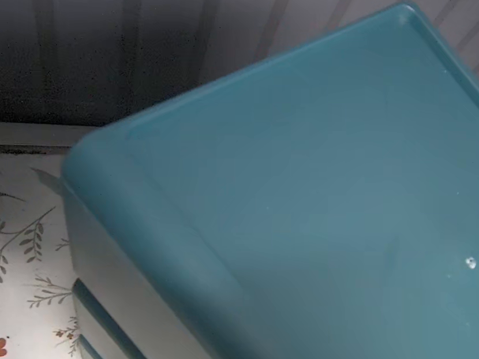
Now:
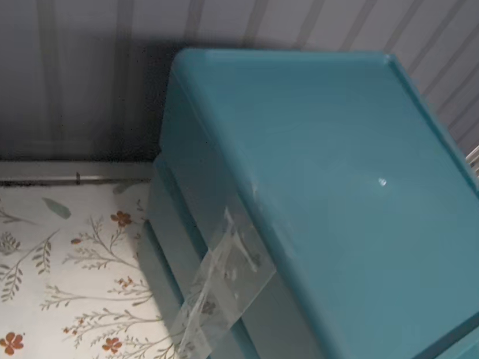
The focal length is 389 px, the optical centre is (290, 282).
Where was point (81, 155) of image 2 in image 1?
[81, 118]
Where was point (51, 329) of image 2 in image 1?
[41, 331]
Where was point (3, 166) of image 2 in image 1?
out of view
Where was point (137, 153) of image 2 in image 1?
hidden
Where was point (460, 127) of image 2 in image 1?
out of view
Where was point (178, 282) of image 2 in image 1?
hidden
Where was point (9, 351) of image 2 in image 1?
out of view
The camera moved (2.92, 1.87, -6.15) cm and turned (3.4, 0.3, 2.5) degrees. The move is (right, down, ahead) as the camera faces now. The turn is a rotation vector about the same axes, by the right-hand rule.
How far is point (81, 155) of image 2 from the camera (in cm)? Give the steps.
Same point in image 1: (81, 118)
Lens distortion: small, but non-square pixels can throw off triangulation
Depth ≈ 42.5 cm
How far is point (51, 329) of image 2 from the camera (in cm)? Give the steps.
Same point in image 1: (41, 331)
Lens distortion: small
With the camera's turn undone = (41, 331) rotated by (-3.4, -0.3, -2.5) degrees = (38, 366)
Disparity in y = 366 - 329 = 37 px
Pixels from centre = 366 - 282 = 84 px
Depth = (focal length · move down - pixels from centre · move ahead) / disparity = (389 · 1.87 - 84 · (-6.15)) / 37 = (727.43 - (-516.6)) / 37 = 1244.03 / 37 = 33.6 cm
